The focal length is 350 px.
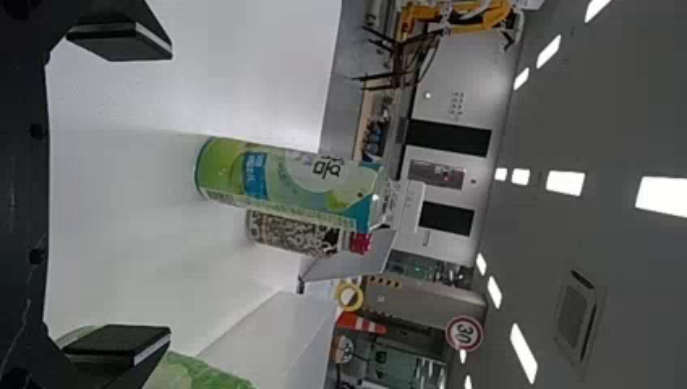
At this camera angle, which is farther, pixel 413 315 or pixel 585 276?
pixel 413 315

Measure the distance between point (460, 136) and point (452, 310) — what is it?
12.594 ft

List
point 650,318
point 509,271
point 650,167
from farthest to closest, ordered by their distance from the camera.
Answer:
point 509,271
point 650,167
point 650,318

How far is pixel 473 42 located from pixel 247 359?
8.317 meters

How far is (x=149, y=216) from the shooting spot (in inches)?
9.59

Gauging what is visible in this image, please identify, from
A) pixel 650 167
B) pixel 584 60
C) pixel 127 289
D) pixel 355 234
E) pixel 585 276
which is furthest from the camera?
pixel 584 60

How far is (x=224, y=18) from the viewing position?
280mm

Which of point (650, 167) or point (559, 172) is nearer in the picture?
point (650, 167)

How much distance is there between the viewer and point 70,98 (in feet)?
0.575

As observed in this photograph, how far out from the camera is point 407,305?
24.727 feet

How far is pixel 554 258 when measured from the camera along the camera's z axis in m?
4.311

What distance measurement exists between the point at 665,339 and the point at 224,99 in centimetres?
335.9

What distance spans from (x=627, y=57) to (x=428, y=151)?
4.796m

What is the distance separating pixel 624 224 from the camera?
122.92 inches

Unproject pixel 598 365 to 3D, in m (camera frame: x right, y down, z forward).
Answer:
(2.239, 1.517, 3.051)

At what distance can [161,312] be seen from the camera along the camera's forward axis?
275 mm

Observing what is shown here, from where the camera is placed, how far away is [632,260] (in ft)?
9.561

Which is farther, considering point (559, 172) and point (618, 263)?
point (559, 172)

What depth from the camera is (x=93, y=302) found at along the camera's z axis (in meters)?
0.211

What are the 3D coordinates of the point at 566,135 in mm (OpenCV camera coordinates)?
(3012, -785, 4713)

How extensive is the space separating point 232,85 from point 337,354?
1105 mm

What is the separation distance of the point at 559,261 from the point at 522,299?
1.167 meters

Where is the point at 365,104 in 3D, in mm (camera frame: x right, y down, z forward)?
(276, -1140, 4508)
